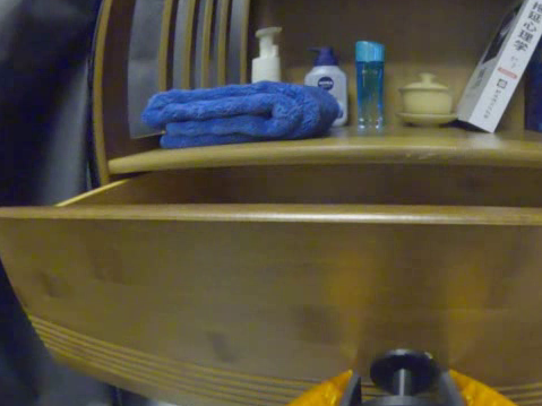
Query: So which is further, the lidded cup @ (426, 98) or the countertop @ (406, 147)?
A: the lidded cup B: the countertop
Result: A
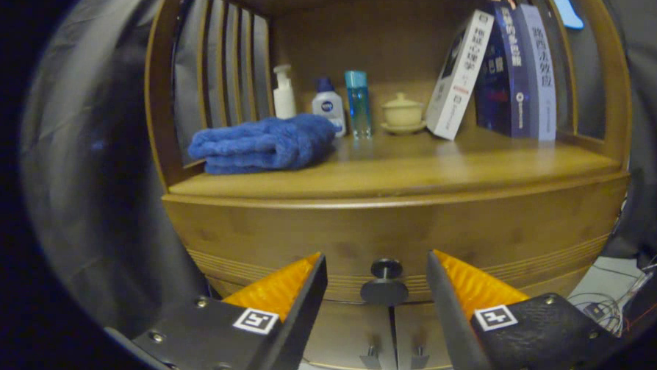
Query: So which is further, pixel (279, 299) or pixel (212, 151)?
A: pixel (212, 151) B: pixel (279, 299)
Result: A
